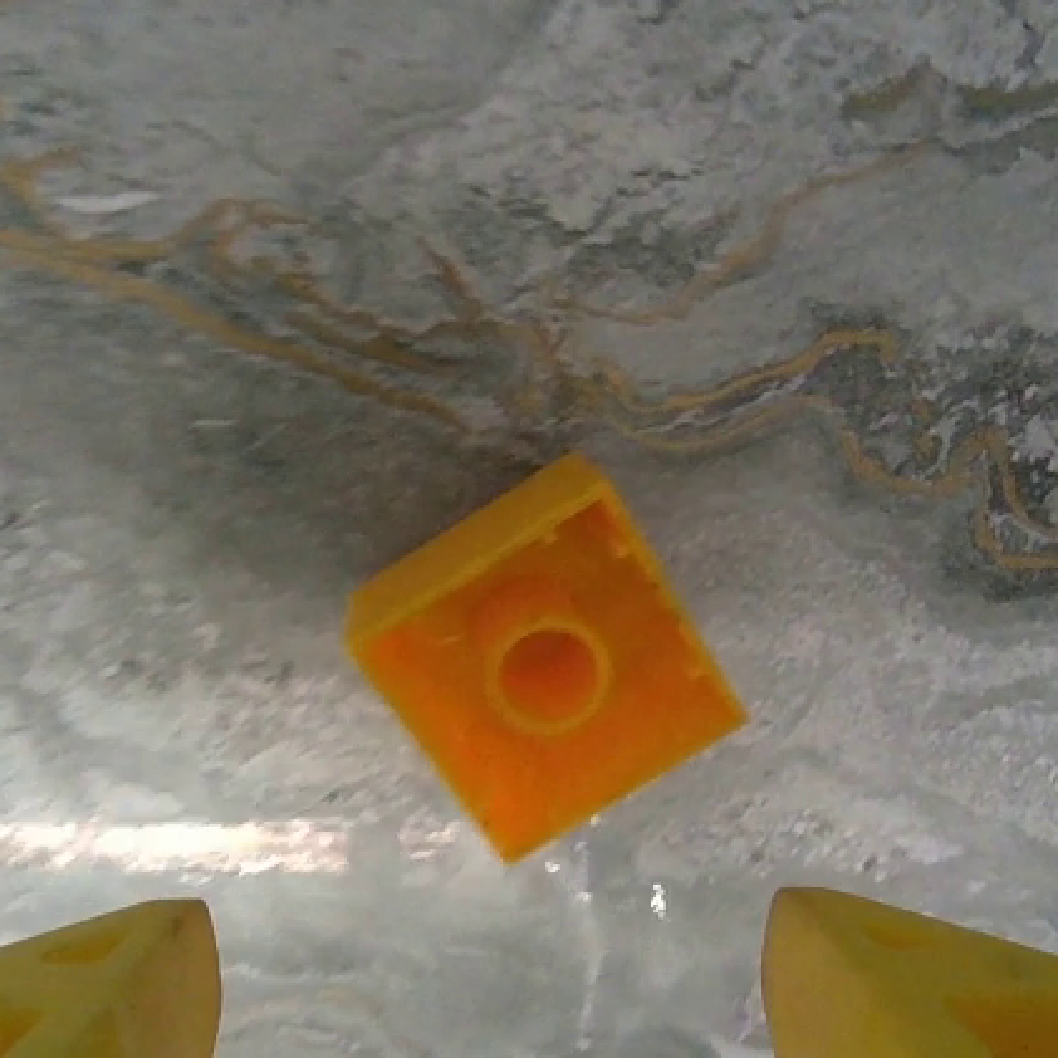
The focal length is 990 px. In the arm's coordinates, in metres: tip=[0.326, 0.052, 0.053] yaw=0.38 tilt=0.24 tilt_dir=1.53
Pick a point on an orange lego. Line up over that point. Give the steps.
Orange lego: at (534, 647)
Spot straight below the gripper: (480, 867)
Error right in the picture ≈ 0.008 m
Error up in the picture ≈ 0.023 m
Picture right, in the arm's axes = (cos(yaw), sin(yaw)) = (cos(0.38), sin(0.38)) = (0.929, 0.371)
Picture up, in the arm's axes = (-sin(yaw), cos(yaw)) = (-0.371, 0.929)
Move = error right · picture right + error up · picture up = 0.008 · (0.929, 0.371) + 0.023 · (-0.371, 0.929) = (-0.001, 0.024) m
Goal = tip + move = (0.326, 0.052) + (-0.001, 0.024) = (0.325, 0.076) m
Length of the move = √((-0.001)² + 0.024²) = 0.024 m
Already lined up (within 0.02 m)? 0.024 ≥ 0.02, so no
